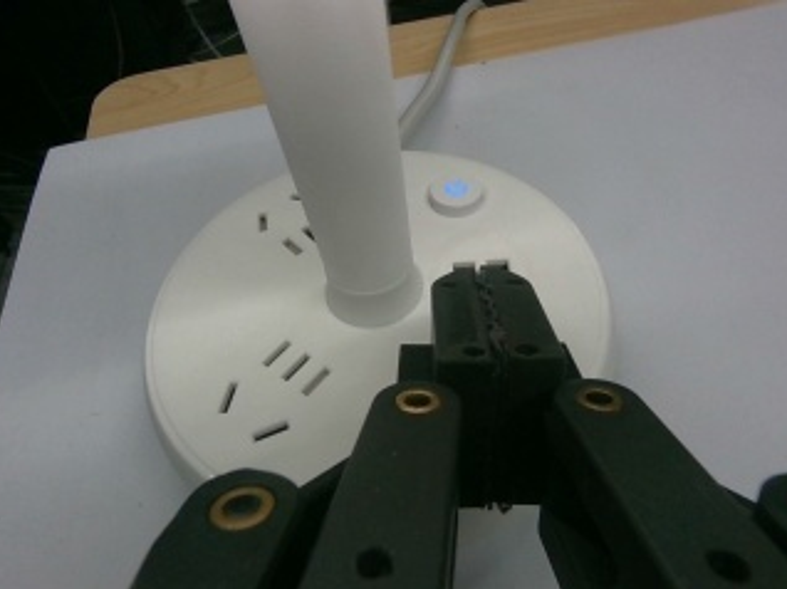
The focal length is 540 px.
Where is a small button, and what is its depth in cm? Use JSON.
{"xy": [456, 191], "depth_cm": 15.4}
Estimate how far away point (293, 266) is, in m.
0.14
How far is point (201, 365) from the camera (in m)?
0.13
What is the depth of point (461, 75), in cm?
25.3
